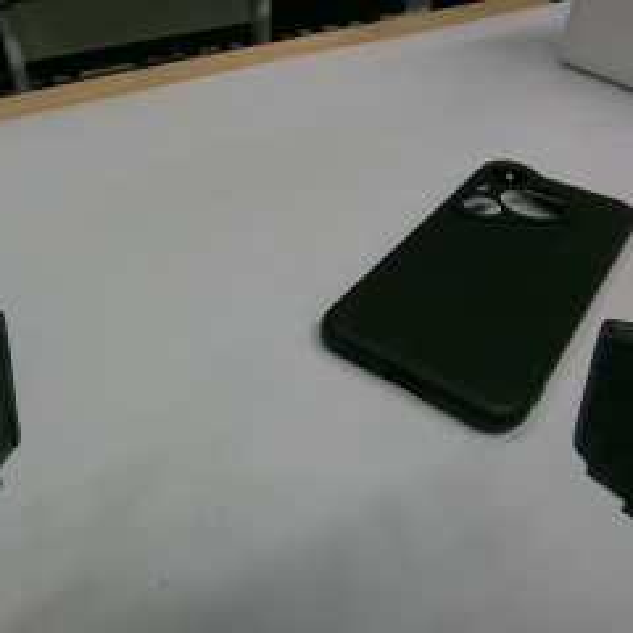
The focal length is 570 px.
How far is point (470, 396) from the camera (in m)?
0.18
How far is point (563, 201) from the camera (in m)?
0.27
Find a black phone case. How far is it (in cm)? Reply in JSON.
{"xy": [457, 317], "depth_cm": 21.1}
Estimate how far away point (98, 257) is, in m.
0.26
